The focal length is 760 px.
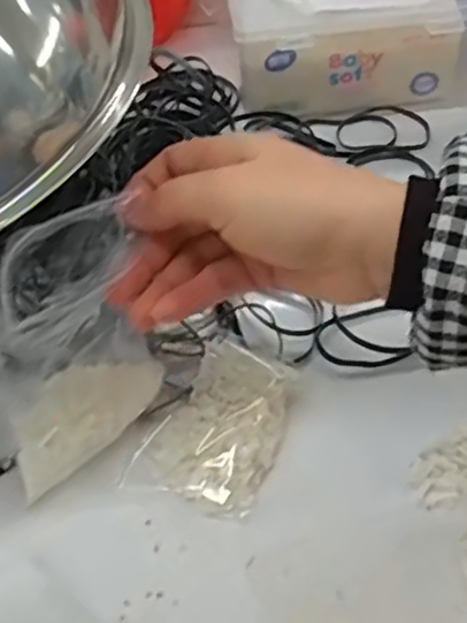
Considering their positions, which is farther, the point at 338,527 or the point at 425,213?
the point at 338,527

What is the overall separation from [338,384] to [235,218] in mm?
148

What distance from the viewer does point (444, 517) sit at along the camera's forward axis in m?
0.36

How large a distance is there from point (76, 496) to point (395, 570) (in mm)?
154

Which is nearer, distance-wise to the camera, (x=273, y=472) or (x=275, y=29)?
(x=273, y=472)

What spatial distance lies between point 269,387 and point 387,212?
0.484ft

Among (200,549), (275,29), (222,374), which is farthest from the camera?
(275,29)

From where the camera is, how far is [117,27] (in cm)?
31.9

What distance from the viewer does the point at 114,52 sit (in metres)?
0.32

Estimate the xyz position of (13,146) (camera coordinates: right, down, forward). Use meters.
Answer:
(-0.085, -0.064, 0.296)

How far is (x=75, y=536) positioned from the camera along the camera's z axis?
1.228 ft

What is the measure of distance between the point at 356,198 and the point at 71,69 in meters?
0.13

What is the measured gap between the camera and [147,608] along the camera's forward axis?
1.154 feet

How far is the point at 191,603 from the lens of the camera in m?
0.35

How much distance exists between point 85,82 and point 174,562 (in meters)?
0.22

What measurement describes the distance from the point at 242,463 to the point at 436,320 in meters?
0.15

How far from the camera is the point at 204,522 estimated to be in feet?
1.22

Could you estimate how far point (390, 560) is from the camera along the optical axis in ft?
1.17

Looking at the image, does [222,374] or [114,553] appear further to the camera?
[222,374]

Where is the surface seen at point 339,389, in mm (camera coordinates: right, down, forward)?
(56, 41, 406)

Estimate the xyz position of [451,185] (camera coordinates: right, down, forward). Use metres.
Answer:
(0.075, -0.043, 0.256)

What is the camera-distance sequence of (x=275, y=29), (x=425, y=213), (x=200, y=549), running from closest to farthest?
1. (x=425, y=213)
2. (x=200, y=549)
3. (x=275, y=29)

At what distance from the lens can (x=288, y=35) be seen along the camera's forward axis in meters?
0.48
